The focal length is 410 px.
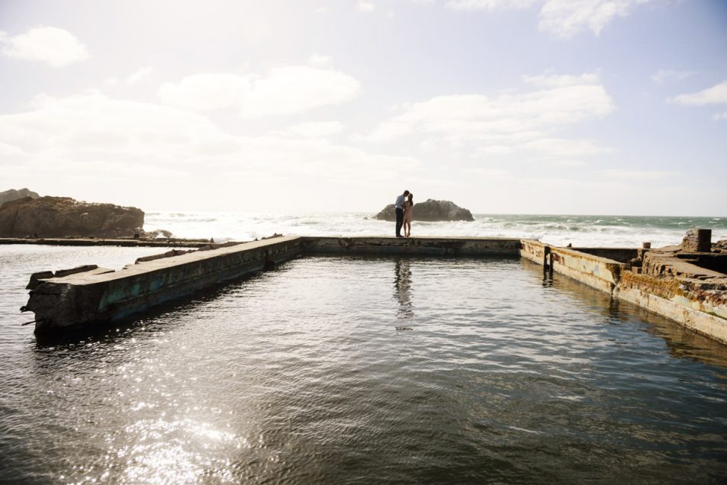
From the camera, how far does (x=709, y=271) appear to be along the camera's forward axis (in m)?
7.19

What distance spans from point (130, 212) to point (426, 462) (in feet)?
124

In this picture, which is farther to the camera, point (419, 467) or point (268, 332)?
point (268, 332)

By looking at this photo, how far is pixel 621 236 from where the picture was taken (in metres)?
42.6

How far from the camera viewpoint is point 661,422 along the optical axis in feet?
10.8

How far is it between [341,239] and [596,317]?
12.0 metres

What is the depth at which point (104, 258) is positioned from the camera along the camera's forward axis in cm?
1478

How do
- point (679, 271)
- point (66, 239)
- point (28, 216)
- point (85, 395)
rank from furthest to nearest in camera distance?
point (28, 216), point (66, 239), point (679, 271), point (85, 395)

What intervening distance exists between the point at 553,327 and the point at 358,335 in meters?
2.95

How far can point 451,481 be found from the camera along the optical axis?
98.5 inches

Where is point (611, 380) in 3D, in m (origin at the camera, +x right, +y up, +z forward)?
(2.51, -1.39, 4.17)

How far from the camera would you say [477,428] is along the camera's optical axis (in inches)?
123

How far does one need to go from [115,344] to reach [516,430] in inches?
183

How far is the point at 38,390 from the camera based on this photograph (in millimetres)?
3760

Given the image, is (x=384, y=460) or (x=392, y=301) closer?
(x=384, y=460)

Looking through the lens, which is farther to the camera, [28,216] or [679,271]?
[28,216]

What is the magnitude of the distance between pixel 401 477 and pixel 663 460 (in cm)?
180

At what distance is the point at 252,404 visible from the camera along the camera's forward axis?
349 centimetres

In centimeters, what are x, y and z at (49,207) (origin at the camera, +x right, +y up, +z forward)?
(-2424, 274, 3175)

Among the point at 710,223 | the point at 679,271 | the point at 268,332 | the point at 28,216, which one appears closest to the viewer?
the point at 268,332

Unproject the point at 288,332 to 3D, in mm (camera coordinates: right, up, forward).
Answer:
(-1013, -1225, 5578)

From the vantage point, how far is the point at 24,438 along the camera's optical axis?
117 inches

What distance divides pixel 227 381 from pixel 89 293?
309 centimetres
